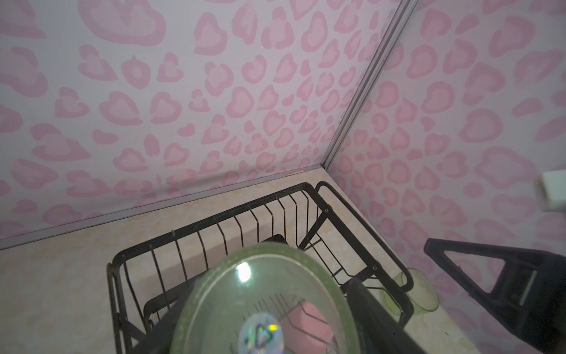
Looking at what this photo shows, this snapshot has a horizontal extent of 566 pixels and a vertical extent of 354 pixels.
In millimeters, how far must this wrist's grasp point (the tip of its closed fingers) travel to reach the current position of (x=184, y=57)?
401

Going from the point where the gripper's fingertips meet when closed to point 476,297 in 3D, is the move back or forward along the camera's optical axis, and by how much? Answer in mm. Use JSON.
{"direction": "forward", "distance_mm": 79}

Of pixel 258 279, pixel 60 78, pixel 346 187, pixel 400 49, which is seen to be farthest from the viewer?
pixel 346 187

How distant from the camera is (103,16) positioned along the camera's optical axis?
10.99 inches

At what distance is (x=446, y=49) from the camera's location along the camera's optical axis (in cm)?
46.7

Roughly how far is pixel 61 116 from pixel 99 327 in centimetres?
33.7

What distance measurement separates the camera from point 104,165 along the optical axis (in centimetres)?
40.8

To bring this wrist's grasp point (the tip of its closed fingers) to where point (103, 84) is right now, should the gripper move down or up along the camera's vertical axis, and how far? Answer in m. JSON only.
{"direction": "up", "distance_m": 0.194}

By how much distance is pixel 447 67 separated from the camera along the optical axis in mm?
472

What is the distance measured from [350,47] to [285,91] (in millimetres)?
206

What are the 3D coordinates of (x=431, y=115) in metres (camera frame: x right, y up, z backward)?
(0.409, 0.151, -0.518)

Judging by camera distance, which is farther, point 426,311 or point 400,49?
point 400,49

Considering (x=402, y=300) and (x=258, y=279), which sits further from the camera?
(x=402, y=300)

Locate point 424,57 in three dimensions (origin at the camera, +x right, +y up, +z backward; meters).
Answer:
(0.382, 0.286, -0.503)

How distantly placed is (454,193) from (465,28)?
35.6 centimetres

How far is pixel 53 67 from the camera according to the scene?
0.286m

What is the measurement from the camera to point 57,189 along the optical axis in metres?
0.390

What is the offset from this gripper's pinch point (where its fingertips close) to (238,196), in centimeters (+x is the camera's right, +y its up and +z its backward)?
(-11.0, -0.3, -49.9)

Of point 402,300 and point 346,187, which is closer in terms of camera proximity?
point 402,300

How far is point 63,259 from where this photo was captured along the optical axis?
1.262 feet

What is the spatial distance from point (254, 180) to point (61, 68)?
1.555 ft

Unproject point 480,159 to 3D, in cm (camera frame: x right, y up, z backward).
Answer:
(47.5, 3.8, -45.6)

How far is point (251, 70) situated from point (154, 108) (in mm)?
212

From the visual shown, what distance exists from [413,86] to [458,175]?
0.245 meters

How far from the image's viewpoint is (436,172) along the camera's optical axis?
0.532 meters

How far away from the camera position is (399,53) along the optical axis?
0.549 meters

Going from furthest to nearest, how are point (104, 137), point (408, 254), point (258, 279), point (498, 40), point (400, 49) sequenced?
point (408, 254) > point (400, 49) > point (498, 40) > point (104, 137) > point (258, 279)
